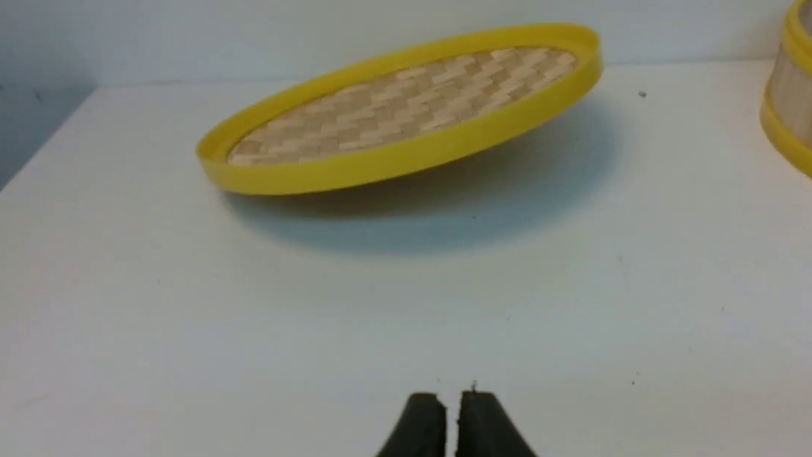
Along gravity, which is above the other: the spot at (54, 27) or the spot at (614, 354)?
the spot at (54, 27)
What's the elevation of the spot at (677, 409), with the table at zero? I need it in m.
roughly 0.000 meters
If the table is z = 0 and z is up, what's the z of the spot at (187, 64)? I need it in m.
roughly 0.016 meters
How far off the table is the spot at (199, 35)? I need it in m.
roughly 0.042 meters
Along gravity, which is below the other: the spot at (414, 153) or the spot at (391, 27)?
the spot at (391, 27)
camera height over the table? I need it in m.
roughly 0.234 meters
